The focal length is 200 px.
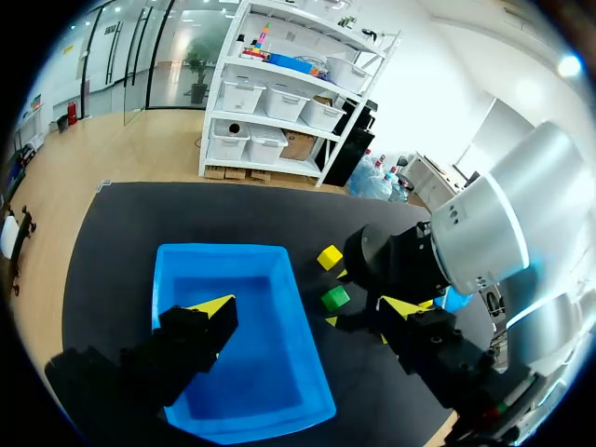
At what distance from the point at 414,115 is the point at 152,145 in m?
3.21

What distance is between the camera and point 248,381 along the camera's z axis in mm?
185

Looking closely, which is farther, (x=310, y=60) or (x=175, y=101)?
(x=175, y=101)

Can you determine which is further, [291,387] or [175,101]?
[175,101]

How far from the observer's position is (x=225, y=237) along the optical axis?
1.042ft

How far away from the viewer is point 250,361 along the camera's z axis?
0.20 metres

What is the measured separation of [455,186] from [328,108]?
6.786 feet

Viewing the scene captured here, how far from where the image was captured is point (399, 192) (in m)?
1.79

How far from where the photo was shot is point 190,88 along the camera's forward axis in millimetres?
1889

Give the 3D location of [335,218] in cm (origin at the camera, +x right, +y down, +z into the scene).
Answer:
(7.0, -2.2, 47.4)

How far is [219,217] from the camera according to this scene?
33.8 centimetres

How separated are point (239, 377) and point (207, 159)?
1.50m

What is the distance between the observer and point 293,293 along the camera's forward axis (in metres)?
0.23

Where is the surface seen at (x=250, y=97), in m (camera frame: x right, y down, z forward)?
(-0.378, -0.879, 1.073)

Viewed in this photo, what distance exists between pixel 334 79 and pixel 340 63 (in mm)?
147

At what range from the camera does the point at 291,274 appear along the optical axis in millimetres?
246

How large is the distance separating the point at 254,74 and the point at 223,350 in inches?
71.79

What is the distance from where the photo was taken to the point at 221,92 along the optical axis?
45.02 inches

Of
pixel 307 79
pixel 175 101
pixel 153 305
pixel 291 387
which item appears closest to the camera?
pixel 153 305

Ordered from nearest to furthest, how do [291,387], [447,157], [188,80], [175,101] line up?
[291,387] < [188,80] < [175,101] < [447,157]

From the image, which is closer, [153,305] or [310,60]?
[153,305]

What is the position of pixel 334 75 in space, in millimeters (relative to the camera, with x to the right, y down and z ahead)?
(208, -1135, 1136)

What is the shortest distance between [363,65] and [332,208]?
70.24 inches
